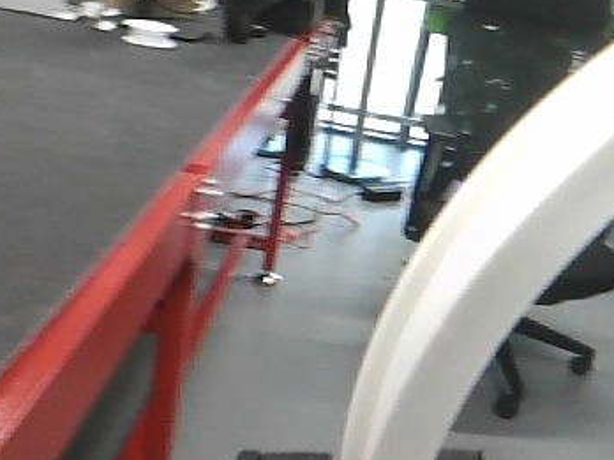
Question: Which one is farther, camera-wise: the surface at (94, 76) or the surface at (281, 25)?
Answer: surface at (281, 25)

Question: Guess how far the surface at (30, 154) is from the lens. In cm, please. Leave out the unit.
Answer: 113

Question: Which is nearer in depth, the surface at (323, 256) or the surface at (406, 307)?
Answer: surface at (406, 307)

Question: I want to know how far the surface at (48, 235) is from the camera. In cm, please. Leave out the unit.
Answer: 90

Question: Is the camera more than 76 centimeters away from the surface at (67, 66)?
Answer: Yes.

